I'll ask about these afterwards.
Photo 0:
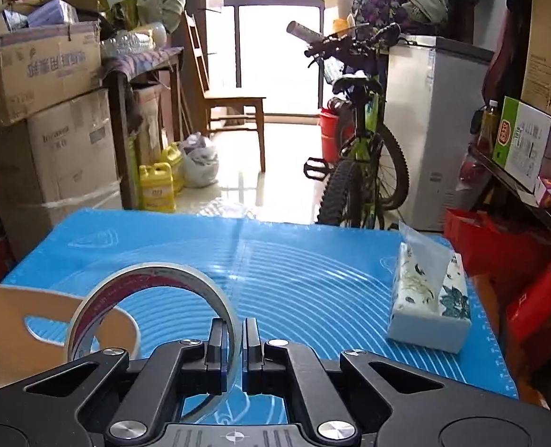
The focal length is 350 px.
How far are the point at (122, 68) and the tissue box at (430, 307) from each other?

111.0 cm

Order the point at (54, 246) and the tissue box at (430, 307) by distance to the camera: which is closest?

the tissue box at (430, 307)

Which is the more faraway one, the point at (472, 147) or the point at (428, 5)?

the point at (428, 5)

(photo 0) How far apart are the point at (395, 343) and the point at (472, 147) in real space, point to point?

101.3 cm

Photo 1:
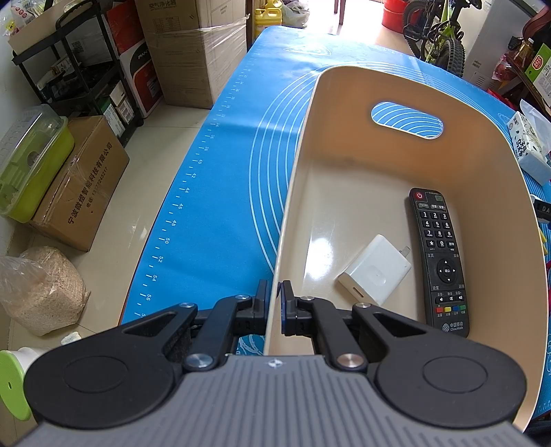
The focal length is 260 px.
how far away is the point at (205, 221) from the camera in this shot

24.5 cm

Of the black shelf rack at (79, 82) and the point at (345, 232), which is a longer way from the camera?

the black shelf rack at (79, 82)

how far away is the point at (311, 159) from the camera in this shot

26.4 cm

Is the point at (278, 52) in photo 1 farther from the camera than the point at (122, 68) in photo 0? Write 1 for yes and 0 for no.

0

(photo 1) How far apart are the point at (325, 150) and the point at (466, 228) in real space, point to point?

17.9 cm

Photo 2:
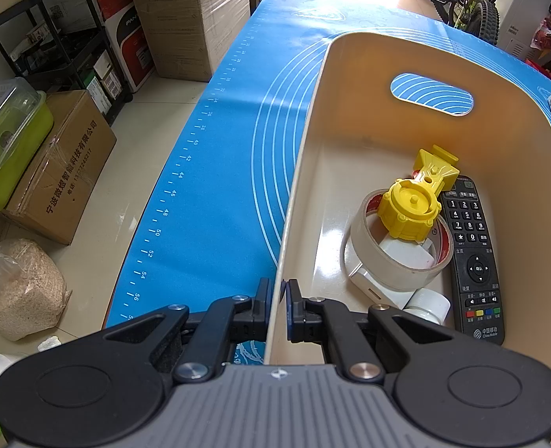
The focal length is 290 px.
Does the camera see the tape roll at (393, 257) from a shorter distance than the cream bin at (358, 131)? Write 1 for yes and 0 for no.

1

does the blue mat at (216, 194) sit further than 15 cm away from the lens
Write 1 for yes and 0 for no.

1

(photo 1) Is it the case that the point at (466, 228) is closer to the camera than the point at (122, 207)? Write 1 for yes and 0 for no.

1

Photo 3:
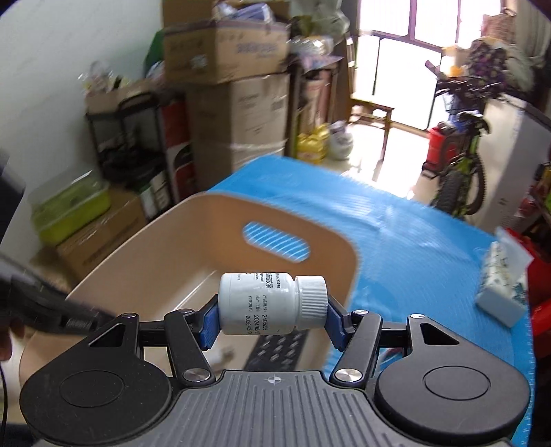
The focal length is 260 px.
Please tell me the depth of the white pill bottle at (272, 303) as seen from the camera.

11.0 cm

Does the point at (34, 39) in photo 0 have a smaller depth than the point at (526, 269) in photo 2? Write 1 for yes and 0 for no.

0

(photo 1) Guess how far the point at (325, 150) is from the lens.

26.2 cm

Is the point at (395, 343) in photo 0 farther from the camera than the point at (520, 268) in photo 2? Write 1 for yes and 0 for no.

1

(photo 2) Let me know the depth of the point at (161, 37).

76.8 cm

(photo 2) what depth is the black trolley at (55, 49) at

56.1 cm

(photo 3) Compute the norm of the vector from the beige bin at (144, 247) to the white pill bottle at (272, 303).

18.7 cm

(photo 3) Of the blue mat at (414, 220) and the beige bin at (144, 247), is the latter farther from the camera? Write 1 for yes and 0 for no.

0

